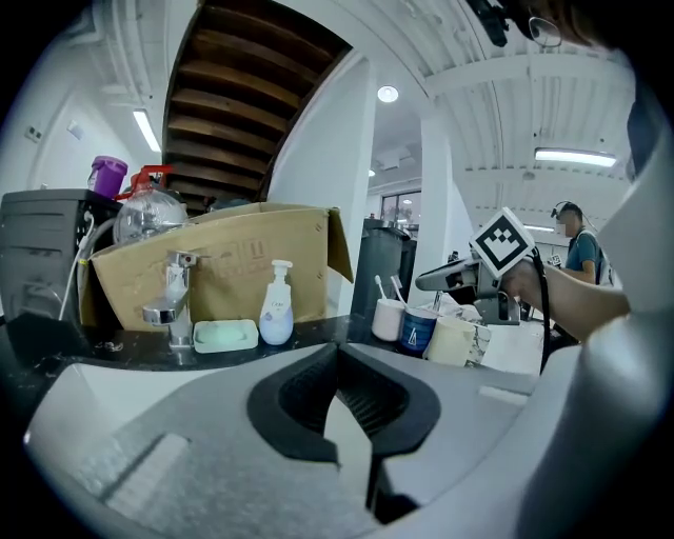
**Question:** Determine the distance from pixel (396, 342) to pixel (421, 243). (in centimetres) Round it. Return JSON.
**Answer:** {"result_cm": 117}

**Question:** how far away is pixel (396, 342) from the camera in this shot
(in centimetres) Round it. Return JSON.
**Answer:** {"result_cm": 36}

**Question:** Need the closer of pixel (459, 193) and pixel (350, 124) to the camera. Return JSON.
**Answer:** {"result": "pixel (350, 124)"}

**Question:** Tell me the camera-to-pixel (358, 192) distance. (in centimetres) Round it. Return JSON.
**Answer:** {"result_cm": 76}

